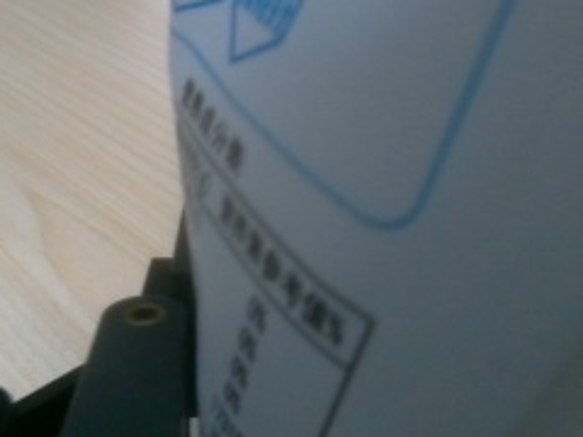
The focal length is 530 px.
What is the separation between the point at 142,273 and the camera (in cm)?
18.1

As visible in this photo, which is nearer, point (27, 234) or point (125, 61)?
point (27, 234)

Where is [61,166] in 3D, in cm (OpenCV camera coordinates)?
(-9.8, -2.2, 21.5)

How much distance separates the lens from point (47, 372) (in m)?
0.144

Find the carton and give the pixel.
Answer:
(470, 205)

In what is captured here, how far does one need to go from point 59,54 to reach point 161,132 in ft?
0.319

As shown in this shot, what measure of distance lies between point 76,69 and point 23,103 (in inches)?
1.86

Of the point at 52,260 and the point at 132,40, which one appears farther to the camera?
the point at 132,40

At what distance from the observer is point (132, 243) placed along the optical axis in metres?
0.191

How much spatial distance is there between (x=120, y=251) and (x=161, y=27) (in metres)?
0.220

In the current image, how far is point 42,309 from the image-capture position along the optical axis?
0.160m

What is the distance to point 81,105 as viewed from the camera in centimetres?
25.4

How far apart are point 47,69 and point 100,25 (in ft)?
0.243

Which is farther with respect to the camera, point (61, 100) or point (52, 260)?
point (61, 100)

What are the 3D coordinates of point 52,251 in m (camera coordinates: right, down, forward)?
(-0.085, 0.012, 0.179)

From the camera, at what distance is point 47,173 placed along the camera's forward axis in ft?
0.687

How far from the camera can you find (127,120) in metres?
0.253

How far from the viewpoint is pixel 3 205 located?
0.620 feet
